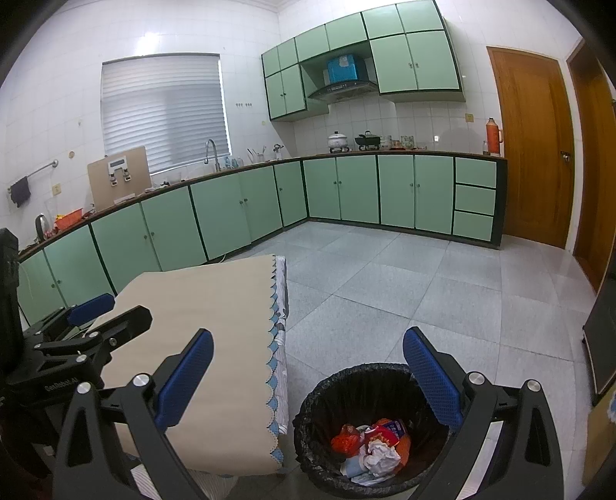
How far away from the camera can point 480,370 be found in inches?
27.47

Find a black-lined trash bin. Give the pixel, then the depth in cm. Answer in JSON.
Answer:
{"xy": [370, 389], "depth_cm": 53.1}

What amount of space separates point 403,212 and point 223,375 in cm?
210.5

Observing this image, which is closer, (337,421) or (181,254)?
(337,421)

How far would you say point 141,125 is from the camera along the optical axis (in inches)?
61.34

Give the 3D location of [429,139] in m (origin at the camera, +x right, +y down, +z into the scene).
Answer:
(1.277, -1.291, 2.004)

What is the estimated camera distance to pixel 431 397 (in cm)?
8.1

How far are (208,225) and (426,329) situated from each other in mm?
1784

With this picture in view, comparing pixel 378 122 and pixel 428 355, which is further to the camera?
pixel 378 122

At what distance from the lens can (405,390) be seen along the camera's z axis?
486mm

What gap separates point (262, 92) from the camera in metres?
2.50

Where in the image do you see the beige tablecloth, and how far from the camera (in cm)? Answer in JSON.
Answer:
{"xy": [216, 308], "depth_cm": 47.9}

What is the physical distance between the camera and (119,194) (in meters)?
1.37

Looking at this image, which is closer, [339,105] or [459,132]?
[459,132]

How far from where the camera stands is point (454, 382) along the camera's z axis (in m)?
0.07

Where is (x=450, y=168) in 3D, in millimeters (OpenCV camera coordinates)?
(1167, -773, 1580)

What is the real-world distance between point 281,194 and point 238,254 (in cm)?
81.0

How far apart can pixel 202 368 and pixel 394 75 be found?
7.965 ft

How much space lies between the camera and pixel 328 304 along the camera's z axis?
1.30 m
